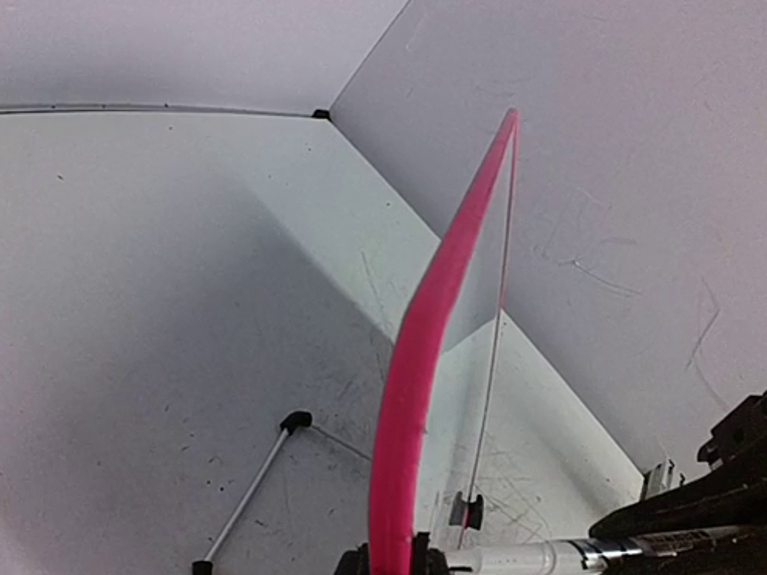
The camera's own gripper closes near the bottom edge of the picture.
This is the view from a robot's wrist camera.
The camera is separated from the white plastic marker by 12.0 centimeters.
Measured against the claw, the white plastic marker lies right.
